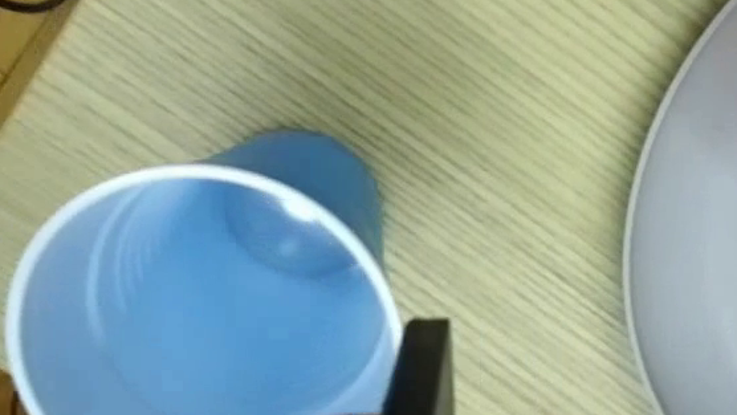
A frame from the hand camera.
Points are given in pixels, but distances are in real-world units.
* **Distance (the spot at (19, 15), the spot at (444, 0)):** 890 millimetres
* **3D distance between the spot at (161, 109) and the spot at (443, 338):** 221 millimetres
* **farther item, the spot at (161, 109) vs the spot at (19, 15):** The spot at (19, 15)
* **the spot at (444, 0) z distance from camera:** 325 millimetres
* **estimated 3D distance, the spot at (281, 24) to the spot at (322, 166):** 65 millimetres
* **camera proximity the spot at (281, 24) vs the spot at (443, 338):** The spot at (443, 338)
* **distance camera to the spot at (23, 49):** 1128 millimetres
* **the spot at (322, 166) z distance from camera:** 295 millimetres
